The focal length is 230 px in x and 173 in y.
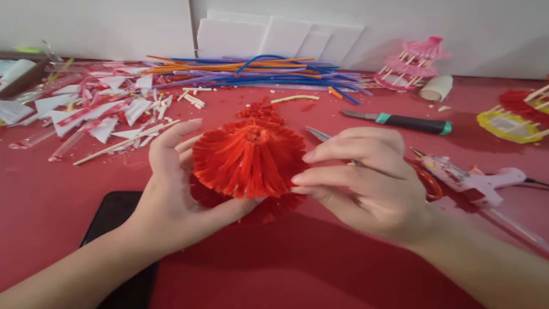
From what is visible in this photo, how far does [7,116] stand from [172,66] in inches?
10.45

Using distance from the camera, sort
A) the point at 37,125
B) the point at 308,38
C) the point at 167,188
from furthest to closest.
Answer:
1. the point at 308,38
2. the point at 37,125
3. the point at 167,188

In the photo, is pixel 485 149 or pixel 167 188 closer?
pixel 167 188

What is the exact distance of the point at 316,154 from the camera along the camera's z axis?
16.9 centimetres

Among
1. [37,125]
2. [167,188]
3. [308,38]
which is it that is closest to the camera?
[167,188]

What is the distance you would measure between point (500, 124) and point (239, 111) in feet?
1.582

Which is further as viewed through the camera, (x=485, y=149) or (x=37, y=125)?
(x=485, y=149)

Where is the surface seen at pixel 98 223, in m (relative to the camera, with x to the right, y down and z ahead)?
(-0.180, 0.094, 0.228)

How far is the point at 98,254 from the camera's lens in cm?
16.2

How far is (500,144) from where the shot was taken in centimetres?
44.4

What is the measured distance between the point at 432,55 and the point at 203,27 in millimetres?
421

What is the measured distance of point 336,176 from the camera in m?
0.160

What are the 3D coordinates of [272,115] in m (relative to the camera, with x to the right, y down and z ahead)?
(-0.004, -0.088, 0.383)

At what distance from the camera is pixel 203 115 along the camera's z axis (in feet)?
1.191

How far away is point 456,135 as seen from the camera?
0.438 meters

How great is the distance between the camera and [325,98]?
45.0 centimetres

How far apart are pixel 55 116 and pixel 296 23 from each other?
443 millimetres

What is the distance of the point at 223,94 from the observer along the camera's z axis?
0.407 metres

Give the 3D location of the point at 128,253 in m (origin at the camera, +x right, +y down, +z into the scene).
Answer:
(-0.105, 0.094, 0.165)

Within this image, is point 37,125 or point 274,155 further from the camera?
point 37,125

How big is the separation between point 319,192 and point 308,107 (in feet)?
0.944

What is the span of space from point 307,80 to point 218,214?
0.397 meters

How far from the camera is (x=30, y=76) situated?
32.9 centimetres
